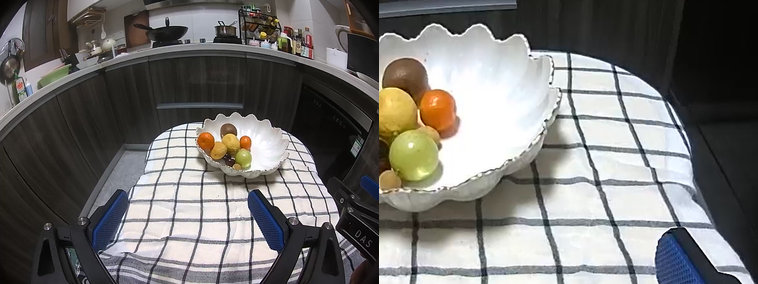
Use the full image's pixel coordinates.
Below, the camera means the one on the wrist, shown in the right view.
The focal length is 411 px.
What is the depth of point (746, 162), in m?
0.69
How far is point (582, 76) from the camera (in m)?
0.55
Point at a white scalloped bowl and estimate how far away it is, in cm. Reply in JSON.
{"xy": [507, 89], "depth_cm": 48.6}
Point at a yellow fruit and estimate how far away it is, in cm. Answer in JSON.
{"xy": [392, 113], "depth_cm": 40.8}
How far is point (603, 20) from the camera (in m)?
0.96
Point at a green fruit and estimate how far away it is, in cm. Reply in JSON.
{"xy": [414, 155], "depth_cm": 37.4}
